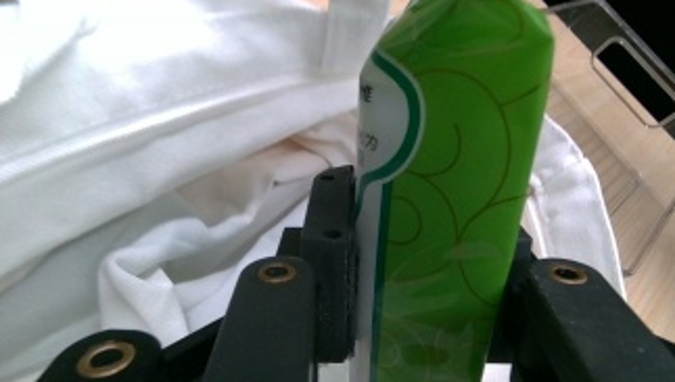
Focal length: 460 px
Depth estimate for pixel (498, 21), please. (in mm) 63 mm.
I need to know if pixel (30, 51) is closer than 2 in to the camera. No.
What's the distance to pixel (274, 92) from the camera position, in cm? 18.9 cm.
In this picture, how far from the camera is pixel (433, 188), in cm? 7.2 cm.
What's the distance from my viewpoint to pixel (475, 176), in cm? 7.0 cm.
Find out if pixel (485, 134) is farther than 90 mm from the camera No.
